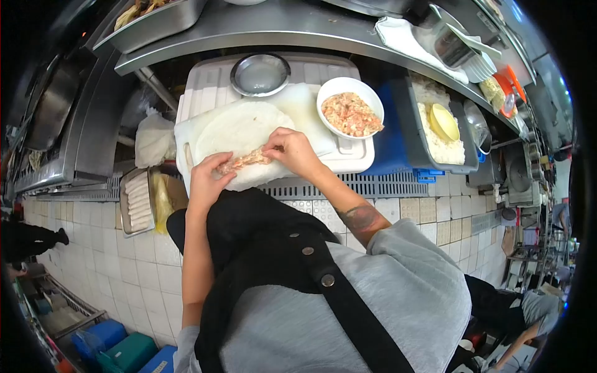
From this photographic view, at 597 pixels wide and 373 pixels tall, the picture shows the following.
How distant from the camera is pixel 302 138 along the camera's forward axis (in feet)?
1.175

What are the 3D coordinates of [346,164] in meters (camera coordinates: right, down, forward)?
(0.138, -0.074, 0.463)

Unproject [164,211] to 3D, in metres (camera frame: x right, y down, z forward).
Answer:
(-0.554, 0.074, 0.701)

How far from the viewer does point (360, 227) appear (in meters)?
0.358

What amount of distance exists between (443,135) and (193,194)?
74.9 cm

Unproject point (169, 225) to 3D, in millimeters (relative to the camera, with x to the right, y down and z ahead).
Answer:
(-420, 107, 557)

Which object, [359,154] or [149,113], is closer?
[359,154]

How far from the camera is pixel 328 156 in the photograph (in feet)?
1.509

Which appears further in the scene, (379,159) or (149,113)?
(379,159)

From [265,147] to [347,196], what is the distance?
0.196 meters

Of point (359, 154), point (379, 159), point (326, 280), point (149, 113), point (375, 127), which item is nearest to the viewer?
point (326, 280)

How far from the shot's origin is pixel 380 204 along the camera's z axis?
3.884ft

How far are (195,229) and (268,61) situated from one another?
45.7cm

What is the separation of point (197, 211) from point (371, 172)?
3.650ft

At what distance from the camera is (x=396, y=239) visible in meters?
0.230

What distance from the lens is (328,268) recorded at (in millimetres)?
198

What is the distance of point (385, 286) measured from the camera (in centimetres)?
15.6

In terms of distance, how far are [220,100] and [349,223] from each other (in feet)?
1.452

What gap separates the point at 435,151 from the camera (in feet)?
1.648

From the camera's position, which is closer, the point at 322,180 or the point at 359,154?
the point at 322,180

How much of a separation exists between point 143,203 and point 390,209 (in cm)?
145.2

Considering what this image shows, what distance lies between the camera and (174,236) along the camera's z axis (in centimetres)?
53.6

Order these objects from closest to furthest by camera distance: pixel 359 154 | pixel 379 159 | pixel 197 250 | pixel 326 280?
pixel 326 280 → pixel 197 250 → pixel 359 154 → pixel 379 159
